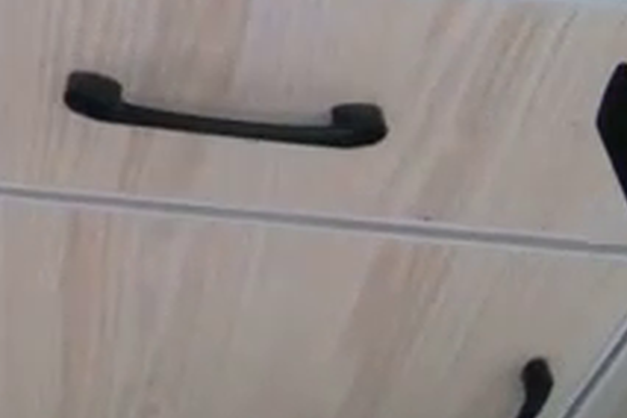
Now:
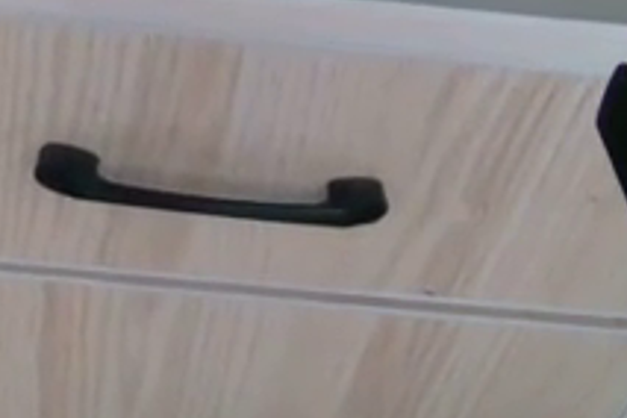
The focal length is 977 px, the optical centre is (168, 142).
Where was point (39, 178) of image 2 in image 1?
[68, 103]
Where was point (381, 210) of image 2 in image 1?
[380, 134]
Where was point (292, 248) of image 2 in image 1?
[300, 174]
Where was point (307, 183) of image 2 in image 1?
[313, 108]
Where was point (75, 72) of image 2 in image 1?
[102, 2]
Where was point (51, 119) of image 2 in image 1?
[79, 46]
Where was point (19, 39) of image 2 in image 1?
out of view
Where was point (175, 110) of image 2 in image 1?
[192, 38]
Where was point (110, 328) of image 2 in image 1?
[130, 254]
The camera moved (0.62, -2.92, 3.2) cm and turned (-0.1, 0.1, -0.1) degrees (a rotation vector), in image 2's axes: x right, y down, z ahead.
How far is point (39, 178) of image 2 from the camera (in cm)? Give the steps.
Match in image 1: (68, 103)
Lens distortion: small
Without the rotation = (68, 103) rotated by (0.1, -0.1, 0.1) degrees = (66, 101)
Shift in y = 101 - 178 = -77 px
Pixels from centre = 101 - 142 = -41 px
Depth = (focal length * move down - pixels from centre * move ahead) / shift = (977 * (-2.92) - (-41) * 3.2) / (-77) = (-2852.84 - (-131.2)) / (-77) = -2721.64 / (-77) = 35.3 cm
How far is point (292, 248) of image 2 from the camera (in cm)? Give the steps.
Match in image 1: (300, 174)
Lens distortion: small
Without the rotation = (300, 174) rotated by (0.1, -0.1, 0.1) degrees = (298, 173)
Shift in y = 173 - 248 = -75 px
Pixels from centre = 173 - 142 = 31 px
Depth = (focal length * move down - pixels from centre * move ahead) / shift = (977 * (-2.92) - 31 * 3.2) / (-75) = (-2852.84 - 99.2) / (-75) = -2952.04 / (-75) = 39.4 cm
